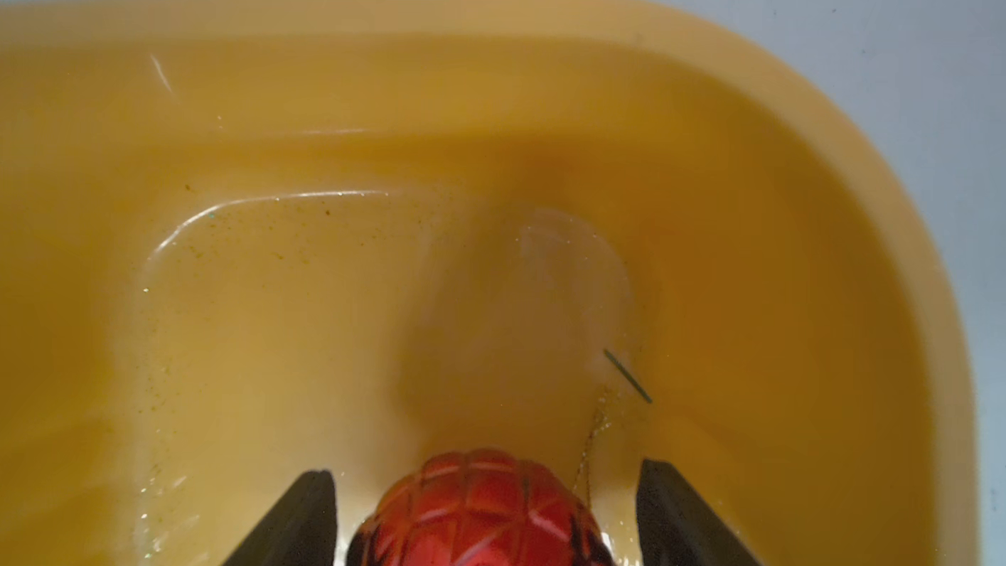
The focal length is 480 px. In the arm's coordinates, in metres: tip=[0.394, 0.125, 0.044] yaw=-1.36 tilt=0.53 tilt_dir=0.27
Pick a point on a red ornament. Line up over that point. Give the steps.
Red ornament: pixel (480, 549)
Spot straight below the gripper: (463, 493)
Gap right in the picture ≈ 0.002 m
Gap up in the picture ≈ 0.002 m
Picture right, in the arm's axes = (cos(yaw), sin(yaw)) = (cos(-1.36), sin(-1.36)) = (0.209, -0.978)
Picture up, in the arm's axes = (-sin(yaw), cos(yaw)) = (0.978, 0.209)
Move = gap right × picture right + gap up × picture up = 0.002 × (0.209, -0.978) + 0.002 × (0.978, 0.209) = (0.002, -0.002) m
New position = tip + move = (0.394, 0.125) + (0.002, -0.002) = (0.396, 0.123) m
Distance to move = √(0.002² + (-0.002)²) = 0.003 m
Lined up before moving (within 0.02 m)? 0.003 < 0.02, so yes
